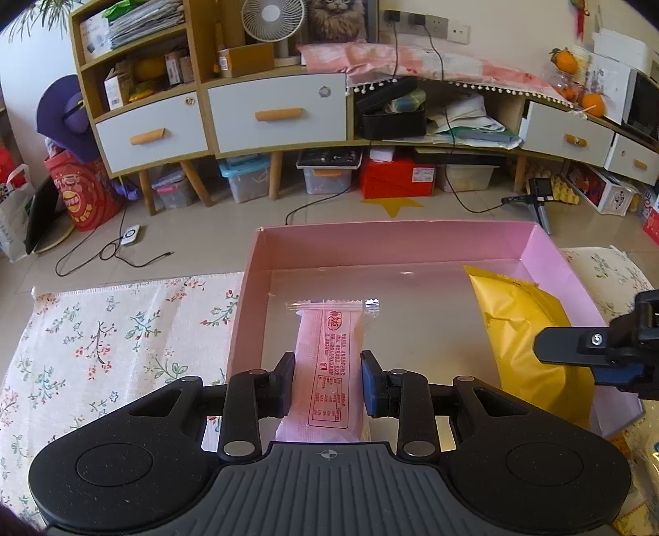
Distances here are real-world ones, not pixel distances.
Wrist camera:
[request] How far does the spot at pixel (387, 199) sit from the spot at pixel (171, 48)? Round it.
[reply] Roughly 86 centimeters
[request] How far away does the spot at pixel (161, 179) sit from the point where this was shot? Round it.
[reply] Roughly 84 centimeters
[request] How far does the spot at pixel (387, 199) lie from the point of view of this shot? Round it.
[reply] Roughly 91 centimeters
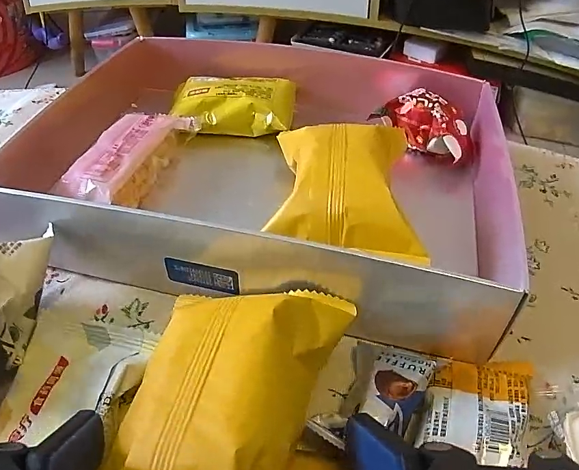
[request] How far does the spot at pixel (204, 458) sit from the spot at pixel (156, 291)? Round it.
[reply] Roughly 12 centimeters
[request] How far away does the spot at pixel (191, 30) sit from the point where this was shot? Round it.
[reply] Roughly 101 centimeters
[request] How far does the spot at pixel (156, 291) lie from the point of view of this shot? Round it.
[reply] Roughly 21 centimeters
